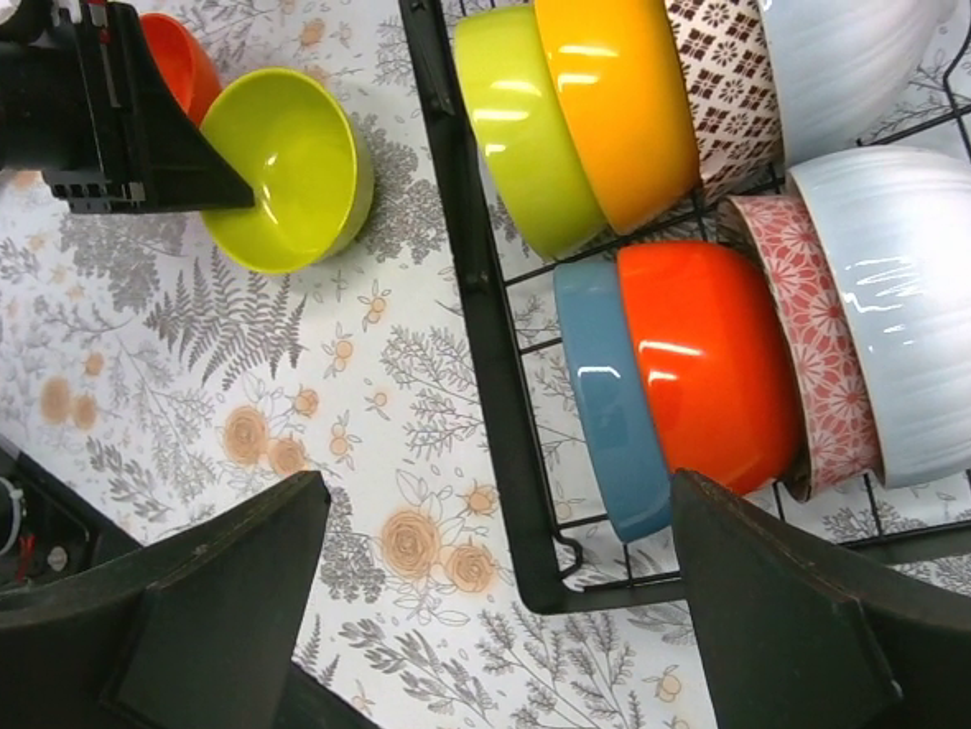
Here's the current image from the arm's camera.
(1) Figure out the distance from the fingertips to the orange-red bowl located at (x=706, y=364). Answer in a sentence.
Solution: That's about 3.7 inches.
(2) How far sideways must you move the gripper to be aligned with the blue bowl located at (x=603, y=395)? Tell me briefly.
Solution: Approximately 1.3 inches right.
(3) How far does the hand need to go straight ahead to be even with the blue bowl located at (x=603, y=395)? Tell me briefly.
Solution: 2.3 inches more.
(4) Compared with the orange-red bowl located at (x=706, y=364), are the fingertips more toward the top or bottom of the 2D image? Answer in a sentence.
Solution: The fingertips are closer to the bottom edge than the orange-red bowl located at (x=706, y=364).
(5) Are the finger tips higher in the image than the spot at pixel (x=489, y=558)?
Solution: Yes.
